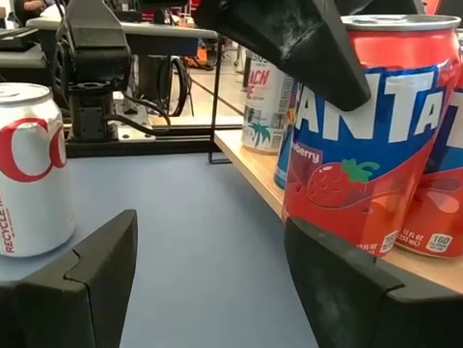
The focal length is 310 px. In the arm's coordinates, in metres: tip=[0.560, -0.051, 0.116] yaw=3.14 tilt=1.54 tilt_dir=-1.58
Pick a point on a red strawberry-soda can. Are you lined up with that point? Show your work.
Red strawberry-soda can: at (369, 126)
Where the gripper would land if lowered vertically: below the picture
Gap right in the picture ≈ 0.066 m
Gap up in the picture ≈ 0.036 m
Picture right, in the arm's axes = (cos(yaw), sin(yaw)) = (cos(3.14), sin(3.14)) = (-1.000, 0.002)
Picture up, in the arm's axes = (-sin(yaw), cos(yaw)) = (-0.002, -1.000)
Move = gap right · picture right + gap up · picture up = 0.066 · (-1.000, 0.002) + 0.036 · (-0.002, -1.000) = (-0.066, -0.036) m
New position = tip + move = (0.560, -0.051) + (-0.066, -0.036) = (0.494, -0.087) m
Distance to move = √((-0.066)² + (-0.036)²) = 0.075 m
Lined up (within 0.02 m)? 0.075 ≥ 0.02, so no
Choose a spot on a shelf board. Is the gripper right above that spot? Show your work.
Shelf board: at (264, 179)
Where the gripper would land if lowered vertically: below the picture
Gap right in the picture ≈ 0.063 m
Gap up in the picture ≈ 0.173 m
Picture right, in the arm's axes = (cos(yaw), sin(yaw)) = (cos(3.14), sin(3.14)) = (-1.000, 0.002)
Picture up, in the arm's axes = (-sin(yaw), cos(yaw)) = (-0.002, -1.000)
Move = gap right · picture right + gap up · picture up = 0.063 · (-1.000, 0.002) + 0.173 · (-0.002, -1.000) = (-0.063, -0.173) m
New position = tip + move = (0.560, -0.051) + (-0.063, -0.173) = (0.497, -0.224) m
Distance to move = √((-0.063)² + (-0.173)²) = 0.184 m
Lined up (within 0.02 m)? 0.184 ≥ 0.02, so no
